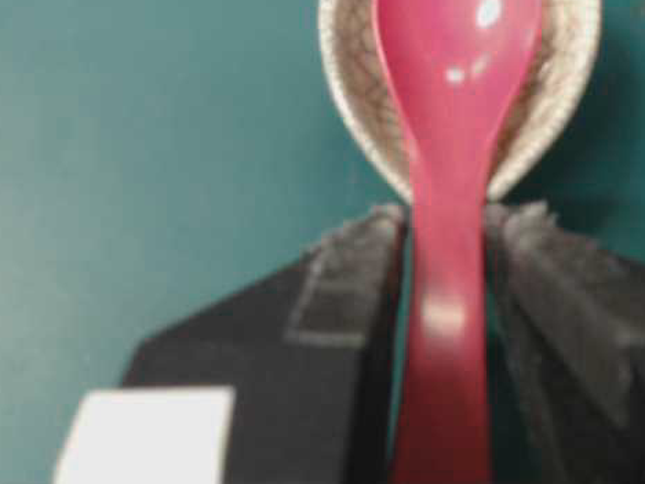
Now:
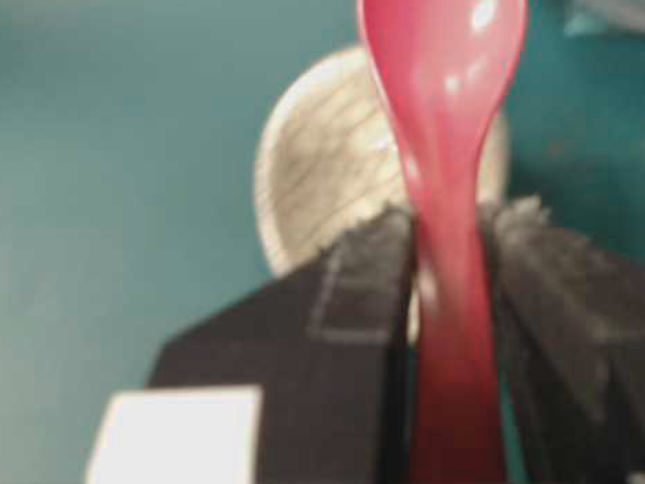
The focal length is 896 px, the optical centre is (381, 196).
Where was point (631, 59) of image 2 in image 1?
out of view
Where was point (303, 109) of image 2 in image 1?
out of view
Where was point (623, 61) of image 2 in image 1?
out of view
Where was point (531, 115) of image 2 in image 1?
out of view
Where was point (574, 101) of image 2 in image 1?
out of view
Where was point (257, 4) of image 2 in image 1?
out of view
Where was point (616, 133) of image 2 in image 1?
out of view
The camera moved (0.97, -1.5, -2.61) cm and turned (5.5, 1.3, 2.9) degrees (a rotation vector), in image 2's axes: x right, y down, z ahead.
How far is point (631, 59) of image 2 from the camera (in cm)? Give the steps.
In image 1: out of view, so can't triangulate
Depth by eye ~ 28.0 cm
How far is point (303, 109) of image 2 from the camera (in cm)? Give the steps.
In image 1: out of view, so can't triangulate
Depth by eye ~ 24.0 cm
